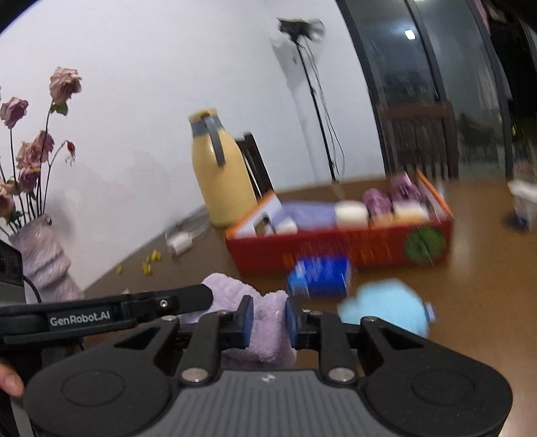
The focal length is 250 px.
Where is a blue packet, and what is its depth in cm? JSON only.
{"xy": [319, 276], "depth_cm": 30.1}
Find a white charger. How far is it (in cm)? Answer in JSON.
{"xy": [180, 242], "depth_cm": 57.9}
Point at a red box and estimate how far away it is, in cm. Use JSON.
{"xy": [336, 245], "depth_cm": 31.8}
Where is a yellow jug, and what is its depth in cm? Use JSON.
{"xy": [218, 168], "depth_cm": 59.3}
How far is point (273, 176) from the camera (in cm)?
150.6
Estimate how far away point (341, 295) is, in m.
0.288
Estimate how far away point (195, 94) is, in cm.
92.3
